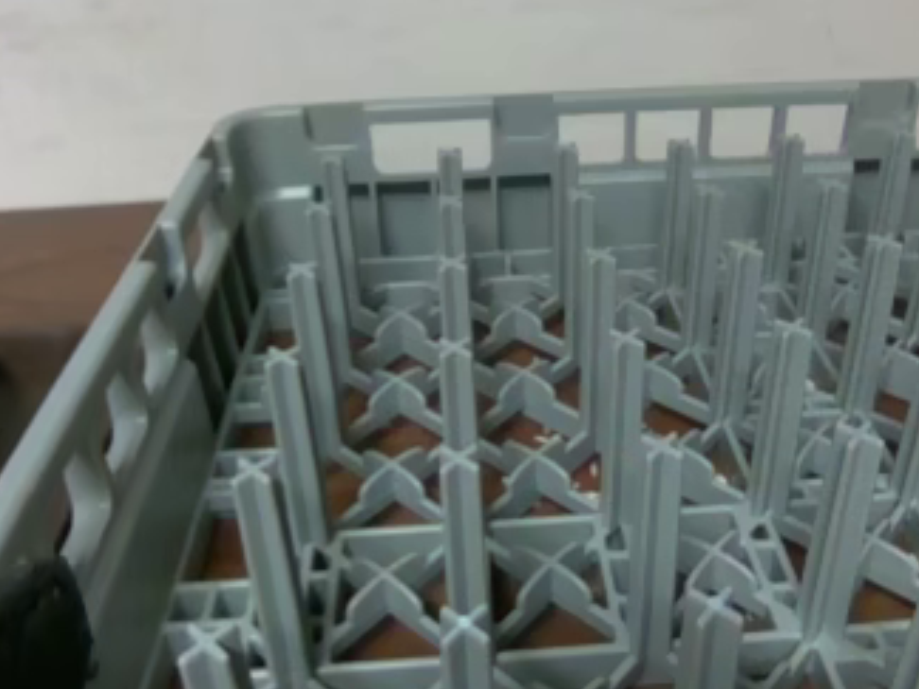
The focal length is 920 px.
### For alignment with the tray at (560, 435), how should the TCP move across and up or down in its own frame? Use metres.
0.013 metres right, 0.129 metres down

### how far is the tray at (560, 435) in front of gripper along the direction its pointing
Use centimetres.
23.8 centimetres

